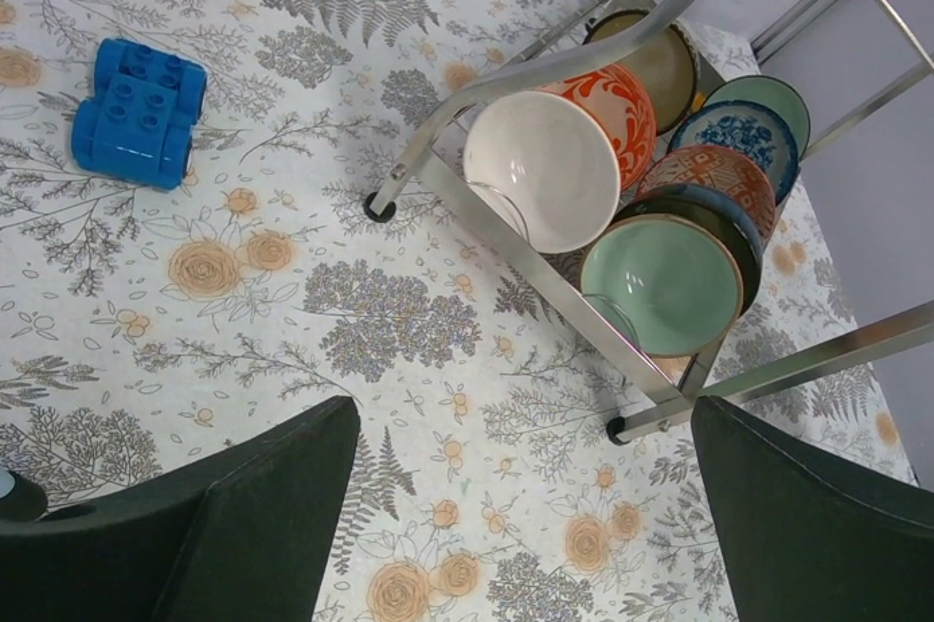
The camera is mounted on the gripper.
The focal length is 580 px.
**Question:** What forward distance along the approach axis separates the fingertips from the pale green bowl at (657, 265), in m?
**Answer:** About 0.23 meters.

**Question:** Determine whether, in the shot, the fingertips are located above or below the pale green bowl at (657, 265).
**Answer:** The fingertips appear below the pale green bowl at (657, 265) in the shot.

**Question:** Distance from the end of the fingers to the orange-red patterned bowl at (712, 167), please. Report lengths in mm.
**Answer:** Something like 355 millimeters.

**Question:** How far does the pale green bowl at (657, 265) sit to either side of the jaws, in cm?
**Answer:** Something like 9 centimeters to the right.

